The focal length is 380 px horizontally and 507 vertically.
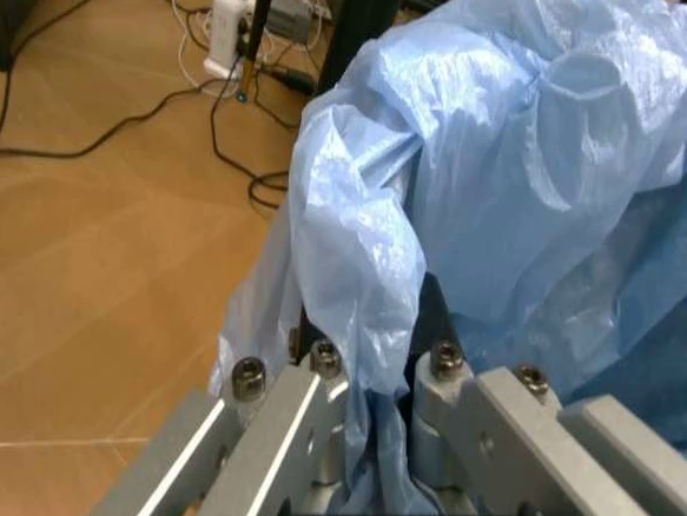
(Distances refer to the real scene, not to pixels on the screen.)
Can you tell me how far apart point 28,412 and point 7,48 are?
2.212 feet

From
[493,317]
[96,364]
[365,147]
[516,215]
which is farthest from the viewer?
[96,364]

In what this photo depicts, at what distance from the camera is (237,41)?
42.26 inches

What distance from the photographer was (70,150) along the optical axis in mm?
750

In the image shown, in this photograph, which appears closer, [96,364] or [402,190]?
[402,190]

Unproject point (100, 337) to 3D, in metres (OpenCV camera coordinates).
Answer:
(-0.366, 0.090, 0.560)

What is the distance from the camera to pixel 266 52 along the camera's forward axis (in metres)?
1.304

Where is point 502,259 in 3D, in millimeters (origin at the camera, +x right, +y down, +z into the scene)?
(56, 0, 134)

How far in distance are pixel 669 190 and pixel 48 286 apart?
725 mm

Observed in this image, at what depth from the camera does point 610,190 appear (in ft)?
0.386

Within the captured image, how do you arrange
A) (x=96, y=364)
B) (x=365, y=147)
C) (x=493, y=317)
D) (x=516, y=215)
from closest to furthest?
(x=365, y=147)
(x=516, y=215)
(x=493, y=317)
(x=96, y=364)

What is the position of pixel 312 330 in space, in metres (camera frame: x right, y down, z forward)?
(-0.008, 0.014, 0.101)

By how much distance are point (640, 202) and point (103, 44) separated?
1.216 m

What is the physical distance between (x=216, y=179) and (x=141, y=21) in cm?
59.6

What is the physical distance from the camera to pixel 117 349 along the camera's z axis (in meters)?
0.557

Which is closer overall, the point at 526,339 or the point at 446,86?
the point at 446,86

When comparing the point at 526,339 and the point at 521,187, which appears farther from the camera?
the point at 526,339

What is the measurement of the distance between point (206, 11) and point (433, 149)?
1.467m

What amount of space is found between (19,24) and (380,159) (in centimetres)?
119.1

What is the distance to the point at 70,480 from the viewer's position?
0.448 metres

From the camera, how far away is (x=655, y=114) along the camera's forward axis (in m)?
0.114

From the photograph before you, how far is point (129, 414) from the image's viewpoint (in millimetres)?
512

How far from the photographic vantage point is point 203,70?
3.596 ft
